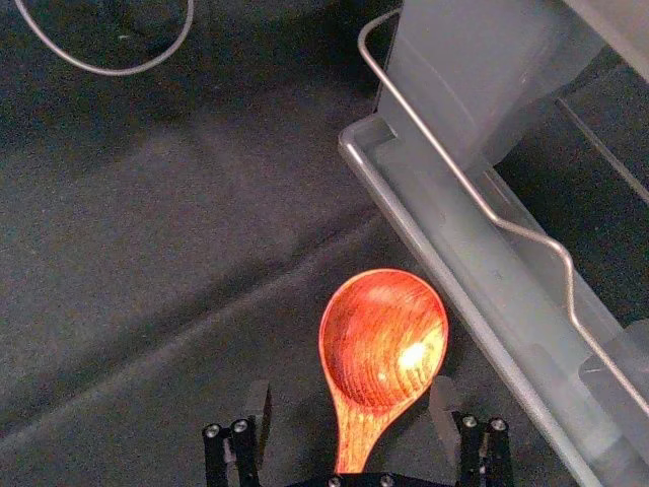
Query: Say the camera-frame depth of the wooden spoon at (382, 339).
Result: 0.193 meters
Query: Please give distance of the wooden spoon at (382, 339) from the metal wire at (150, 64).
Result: 0.227 meters
